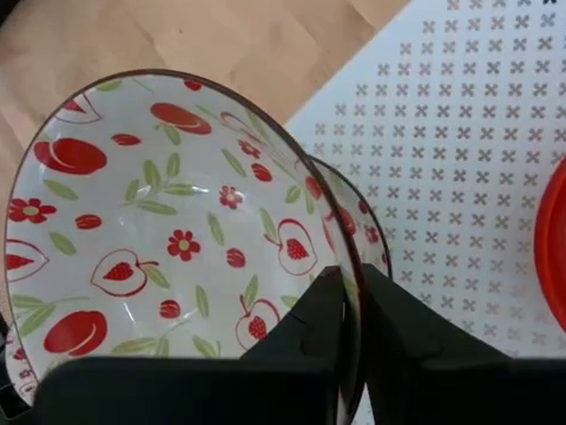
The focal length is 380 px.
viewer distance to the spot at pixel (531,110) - 17.9 centimetres
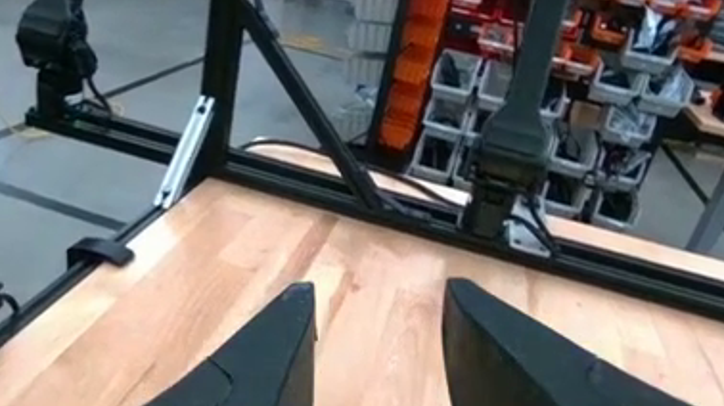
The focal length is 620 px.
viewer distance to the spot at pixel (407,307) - 65.6 centimetres
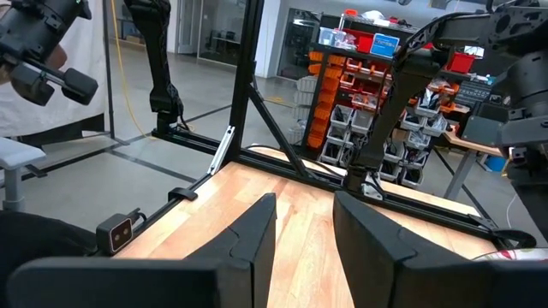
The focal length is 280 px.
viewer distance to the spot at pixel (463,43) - 40.0 centimetres
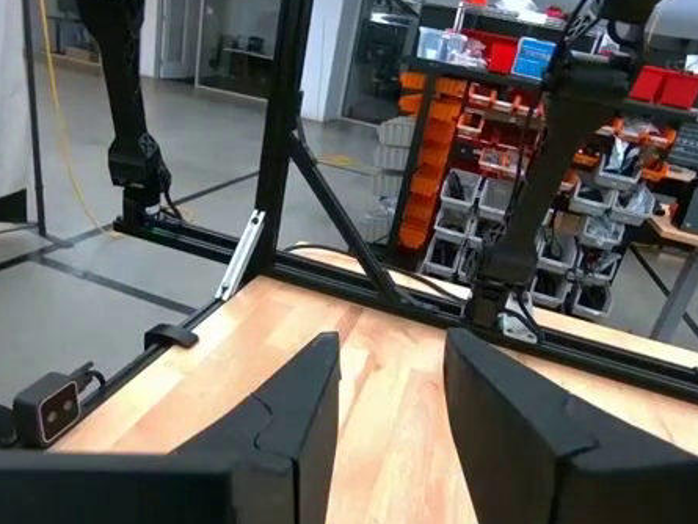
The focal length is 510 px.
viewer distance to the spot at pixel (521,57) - 244.8 centimetres
